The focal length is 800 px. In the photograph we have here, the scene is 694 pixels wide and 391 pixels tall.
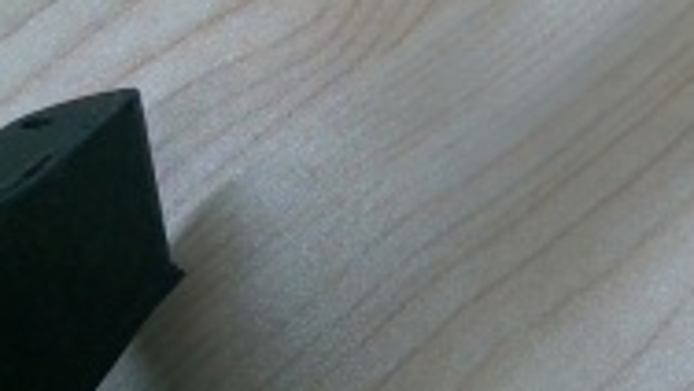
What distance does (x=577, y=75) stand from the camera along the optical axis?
0.103 m

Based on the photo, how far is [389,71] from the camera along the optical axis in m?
0.108

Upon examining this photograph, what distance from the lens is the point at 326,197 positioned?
104mm

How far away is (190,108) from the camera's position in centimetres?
11.1

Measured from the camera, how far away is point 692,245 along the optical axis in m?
0.094

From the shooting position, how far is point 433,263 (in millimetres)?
99

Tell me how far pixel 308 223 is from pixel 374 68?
23 mm

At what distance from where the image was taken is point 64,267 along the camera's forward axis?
0.250ft

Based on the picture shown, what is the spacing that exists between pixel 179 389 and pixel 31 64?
0.049m

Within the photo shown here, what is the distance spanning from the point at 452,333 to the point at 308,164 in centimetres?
2.9

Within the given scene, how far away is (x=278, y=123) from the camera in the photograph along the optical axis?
0.108 metres

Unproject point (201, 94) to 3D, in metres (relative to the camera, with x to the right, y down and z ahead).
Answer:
(-0.019, -0.014, 0.111)

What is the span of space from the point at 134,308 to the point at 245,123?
1.24 inches

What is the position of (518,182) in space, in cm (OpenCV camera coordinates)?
(2.2, -0.2, 10.0)

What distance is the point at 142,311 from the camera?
92mm

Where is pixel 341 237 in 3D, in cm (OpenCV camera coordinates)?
(0.0, 0.5, 10.2)

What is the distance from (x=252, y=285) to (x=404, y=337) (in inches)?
0.77
